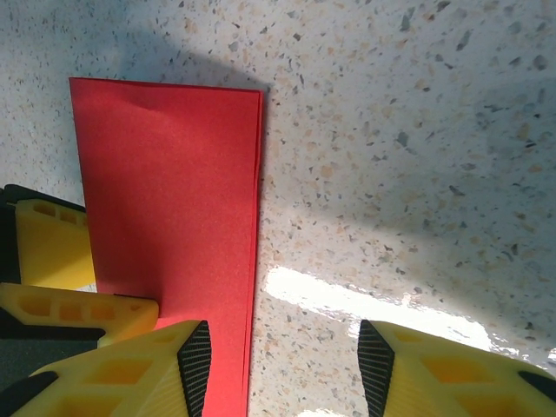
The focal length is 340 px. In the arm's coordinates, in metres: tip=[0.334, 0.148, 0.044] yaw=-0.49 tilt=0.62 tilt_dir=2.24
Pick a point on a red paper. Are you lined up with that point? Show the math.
Red paper: at (168, 152)
Going straight down, the gripper lands at: (339, 287)
Gap right in the image ≈ -0.071 m
Gap up in the image ≈ 0.047 m
Image right, in the arm's axes = (cos(yaw), sin(yaw)) = (cos(-0.49), sin(-0.49)) = (0.882, -0.471)
Image up, in the arm's axes = (-sin(yaw), cos(yaw)) = (0.471, 0.882)
Move = gap right · image right + gap up · image up = -0.071 · (0.882, -0.471) + 0.047 · (0.471, 0.882) = (-0.040, 0.075) m
Goal = tip + move = (0.334, 0.148) + (-0.040, 0.075) = (0.294, 0.223) m
Length of the move = √((-0.040)² + 0.075²) = 0.085 m
Lined up (within 0.02 m)? 0.085 ≥ 0.02, so no
